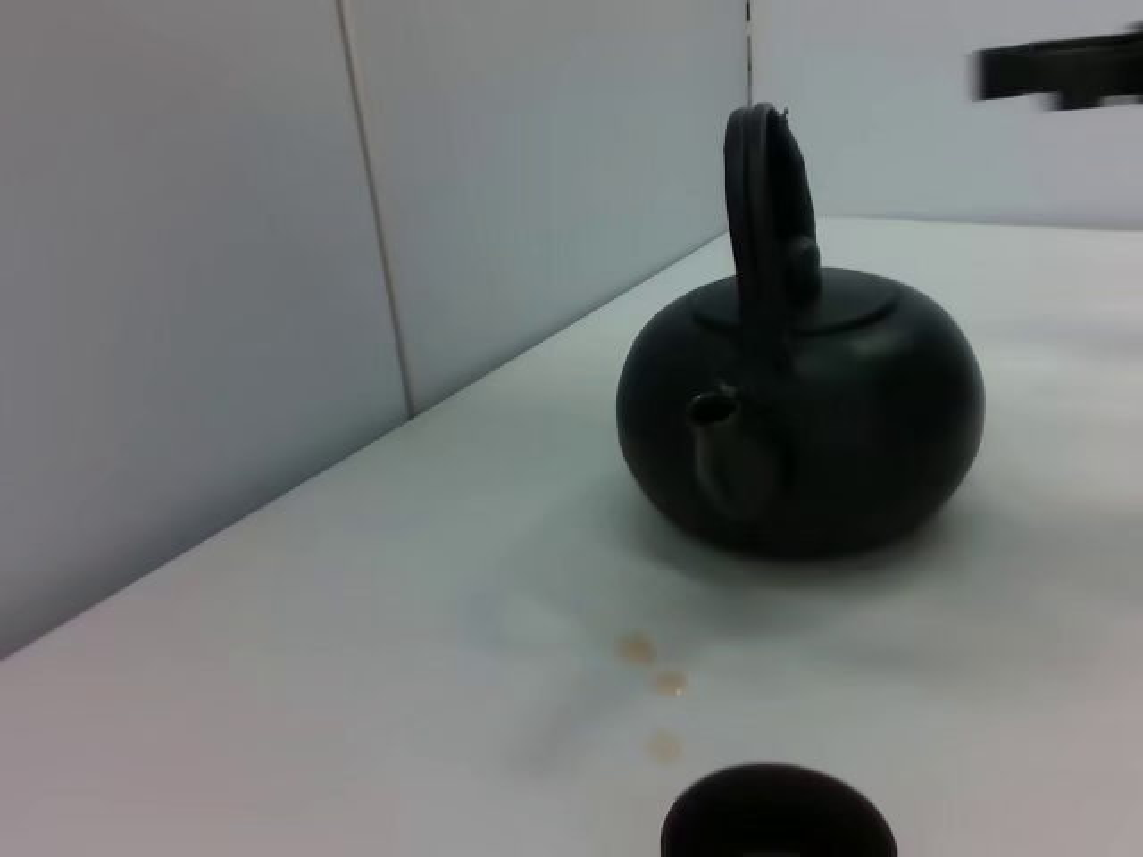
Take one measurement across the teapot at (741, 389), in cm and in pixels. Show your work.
True span ≈ 11.4 cm
Edges: (634, 479), (879, 276)
Apparent span = √((879 - 634)² + (479 - 276)²) = 318 px
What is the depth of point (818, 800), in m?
0.268
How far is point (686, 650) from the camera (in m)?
0.357
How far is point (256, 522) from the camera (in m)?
0.473
